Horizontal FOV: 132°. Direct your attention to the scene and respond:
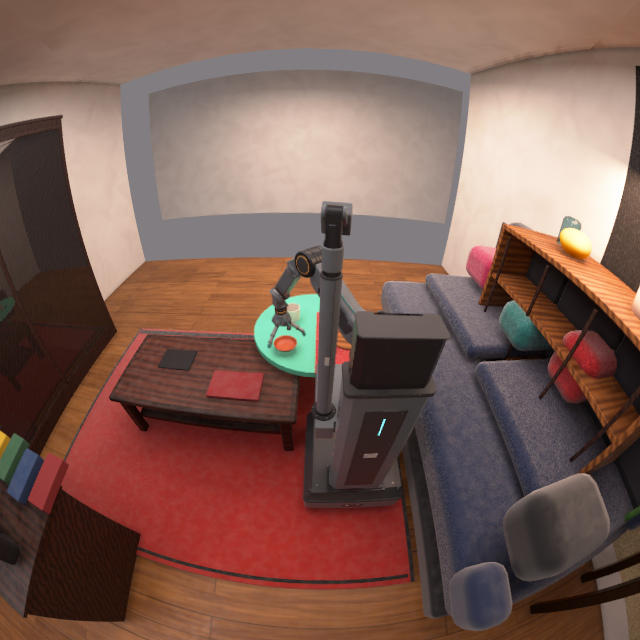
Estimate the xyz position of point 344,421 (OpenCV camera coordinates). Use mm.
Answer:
(69, 285, 747)

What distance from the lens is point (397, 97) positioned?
12.950 ft

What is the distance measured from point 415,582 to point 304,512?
691mm

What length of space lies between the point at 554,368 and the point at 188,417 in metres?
2.007

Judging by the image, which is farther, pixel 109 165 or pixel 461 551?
pixel 109 165

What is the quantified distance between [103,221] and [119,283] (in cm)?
86.3

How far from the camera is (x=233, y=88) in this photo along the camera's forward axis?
12.580 ft

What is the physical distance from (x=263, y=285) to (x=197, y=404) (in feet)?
6.293

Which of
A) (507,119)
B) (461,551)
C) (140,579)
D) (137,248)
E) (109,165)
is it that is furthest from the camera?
(137,248)

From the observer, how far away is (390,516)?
3.811 ft

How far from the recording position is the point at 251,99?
4006 millimetres

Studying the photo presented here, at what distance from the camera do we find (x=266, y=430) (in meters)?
1.440

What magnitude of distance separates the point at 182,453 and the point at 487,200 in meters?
3.408

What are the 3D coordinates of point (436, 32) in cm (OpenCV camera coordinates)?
(95.8, -236.5, 125.9)

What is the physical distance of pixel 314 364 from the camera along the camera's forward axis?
4.759ft

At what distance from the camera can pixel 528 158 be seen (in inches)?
62.76

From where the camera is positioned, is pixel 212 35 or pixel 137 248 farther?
pixel 137 248

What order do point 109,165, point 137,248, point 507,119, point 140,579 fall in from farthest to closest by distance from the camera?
point 137,248 > point 109,165 > point 507,119 > point 140,579

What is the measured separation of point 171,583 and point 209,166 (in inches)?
242.60

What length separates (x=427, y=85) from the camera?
3.722 meters

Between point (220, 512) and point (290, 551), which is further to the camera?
point (220, 512)

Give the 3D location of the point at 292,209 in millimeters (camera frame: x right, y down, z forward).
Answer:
(-566, -2274, 5415)

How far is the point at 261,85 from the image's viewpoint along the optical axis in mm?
3839
